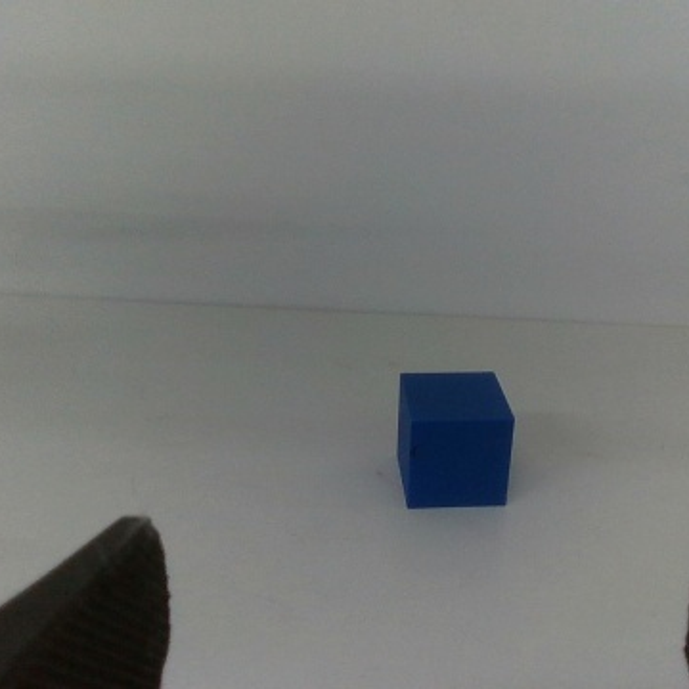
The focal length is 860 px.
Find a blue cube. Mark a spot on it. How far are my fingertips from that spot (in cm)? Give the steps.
Where the fingertips would meet: pixel (429, 582), depth ≈ 11.9 cm
Blue cube: pixel (454, 414), depth ≈ 41.3 cm
Forward = object depth - fingertip depth = 41.3 - 11.9 = 29.4 cm
Right of the fingertips ≈ 3.0 cm
Down from the fingertips ≈ -0.1 cm
Straight-line distance = √(forward² + right² + down²) = √(29.4² + 3.0² + (-0.1)²) = 29.6 cm
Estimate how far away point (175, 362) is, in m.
0.578
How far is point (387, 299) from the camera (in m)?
0.665
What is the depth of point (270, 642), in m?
0.343
